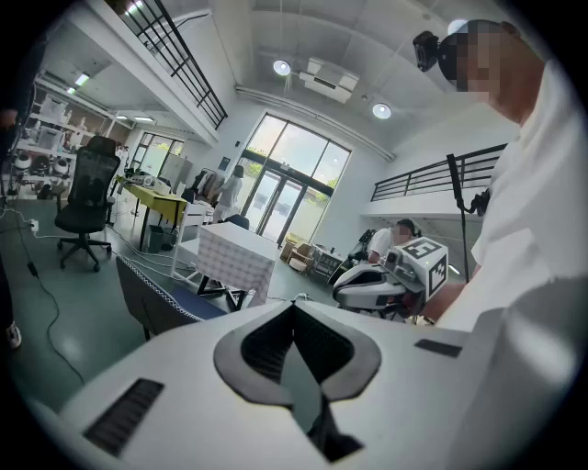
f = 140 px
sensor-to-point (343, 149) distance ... 4.5 m
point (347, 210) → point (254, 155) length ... 3.7 m
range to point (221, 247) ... 1.1 m
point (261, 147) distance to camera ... 4.3 m
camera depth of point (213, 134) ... 3.7 m
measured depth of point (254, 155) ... 4.4 m
